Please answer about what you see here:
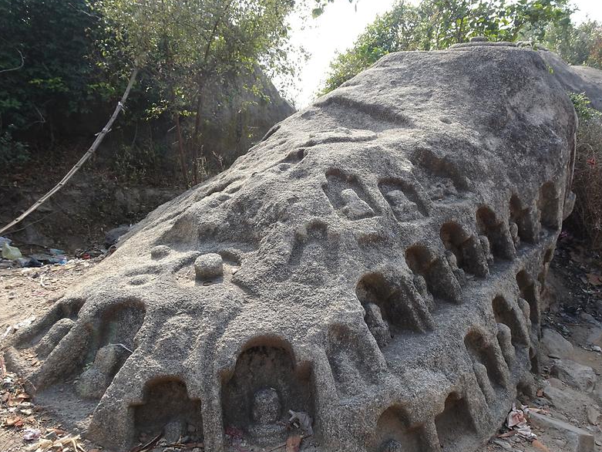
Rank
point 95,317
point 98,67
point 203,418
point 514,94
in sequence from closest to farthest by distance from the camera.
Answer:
point 203,418 → point 95,317 → point 514,94 → point 98,67

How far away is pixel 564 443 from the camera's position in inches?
113

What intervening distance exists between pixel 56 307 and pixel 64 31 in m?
6.72

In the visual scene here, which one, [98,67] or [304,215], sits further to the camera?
[98,67]

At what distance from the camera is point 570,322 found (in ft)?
16.3

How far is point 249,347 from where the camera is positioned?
246cm

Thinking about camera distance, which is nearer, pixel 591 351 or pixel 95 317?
pixel 95 317

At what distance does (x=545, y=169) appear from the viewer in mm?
4230

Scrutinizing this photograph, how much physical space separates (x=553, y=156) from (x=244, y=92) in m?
6.46

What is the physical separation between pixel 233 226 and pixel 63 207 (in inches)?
222

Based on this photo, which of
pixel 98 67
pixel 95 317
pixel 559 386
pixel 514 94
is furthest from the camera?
pixel 98 67

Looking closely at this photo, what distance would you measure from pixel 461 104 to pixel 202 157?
19.6ft

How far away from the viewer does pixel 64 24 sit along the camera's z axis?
8.25m

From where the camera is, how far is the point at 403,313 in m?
2.86

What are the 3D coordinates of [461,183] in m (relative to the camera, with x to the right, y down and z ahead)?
(1.18, -0.31, 3.70)

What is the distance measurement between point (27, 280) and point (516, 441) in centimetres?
421

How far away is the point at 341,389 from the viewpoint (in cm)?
235

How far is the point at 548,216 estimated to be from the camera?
4.51 meters

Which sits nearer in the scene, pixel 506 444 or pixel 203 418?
pixel 203 418

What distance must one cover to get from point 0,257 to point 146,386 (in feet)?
15.0

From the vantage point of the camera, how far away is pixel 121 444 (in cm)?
235

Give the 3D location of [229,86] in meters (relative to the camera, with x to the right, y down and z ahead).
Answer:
(-1.19, -2.32, 8.47)

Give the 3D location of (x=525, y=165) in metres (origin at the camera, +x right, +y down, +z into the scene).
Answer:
(1.85, -0.50, 4.13)
